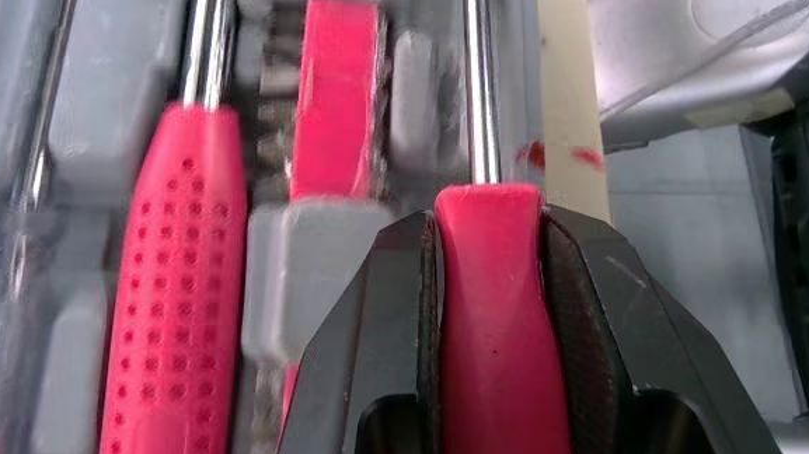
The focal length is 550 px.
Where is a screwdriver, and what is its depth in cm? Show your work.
Location: (175, 322)
Opposite edges: (135, 193), (245, 205)
Span in the image = √((245 - 135)² + (205 - 193)²) = 111 px
Real span ≈ 2.0 cm
Depth = focal length · real span / span in the image = 550 · 2.0 / 111 = 9.9 cm
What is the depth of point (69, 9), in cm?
11.3
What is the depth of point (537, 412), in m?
0.073
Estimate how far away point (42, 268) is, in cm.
10.0
